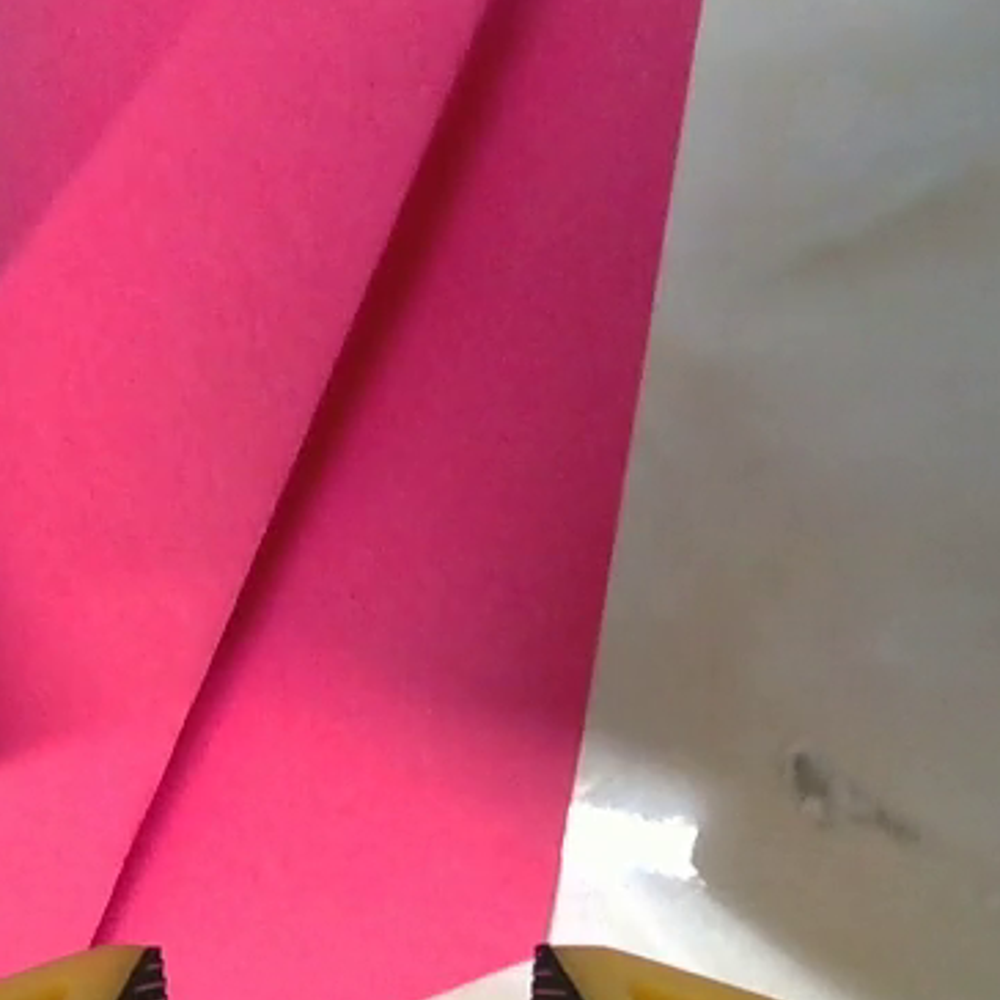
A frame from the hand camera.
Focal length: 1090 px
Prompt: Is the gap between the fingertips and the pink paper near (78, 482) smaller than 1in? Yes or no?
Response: no

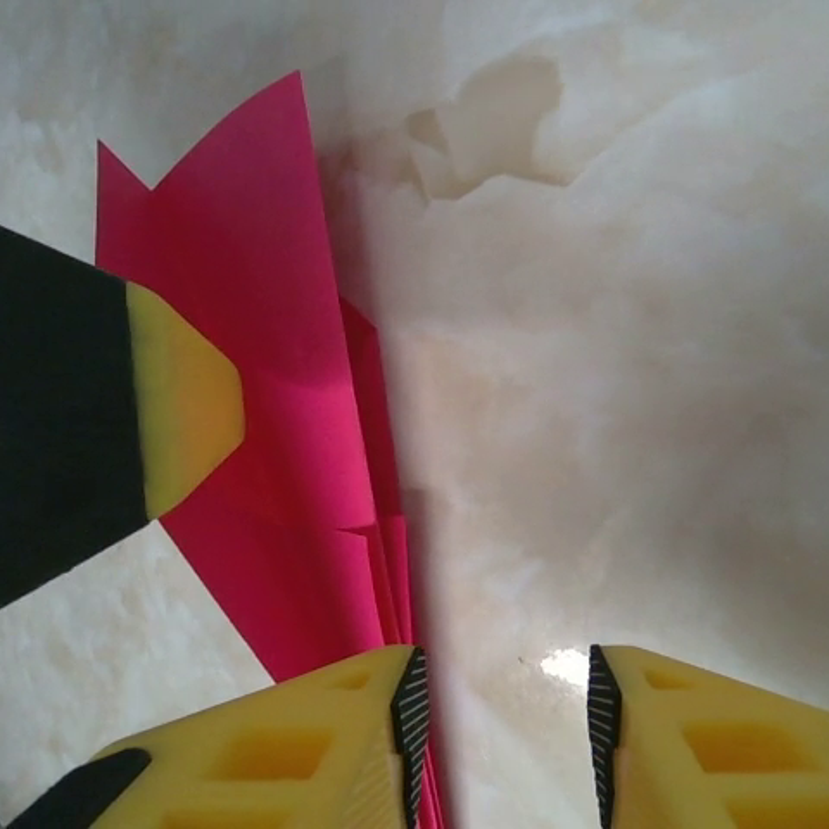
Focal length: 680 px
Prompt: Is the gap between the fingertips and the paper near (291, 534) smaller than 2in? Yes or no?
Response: no

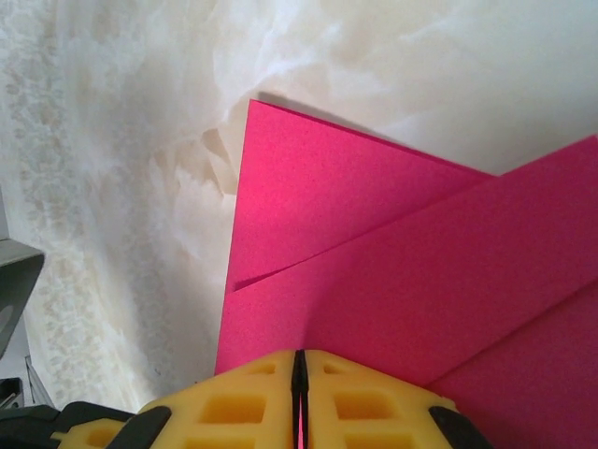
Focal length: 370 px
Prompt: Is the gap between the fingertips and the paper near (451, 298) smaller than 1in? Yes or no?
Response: no

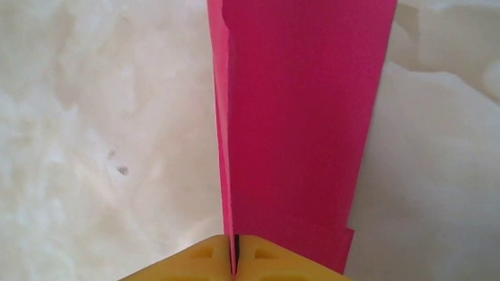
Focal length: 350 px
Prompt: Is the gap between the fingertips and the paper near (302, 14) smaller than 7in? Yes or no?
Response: yes

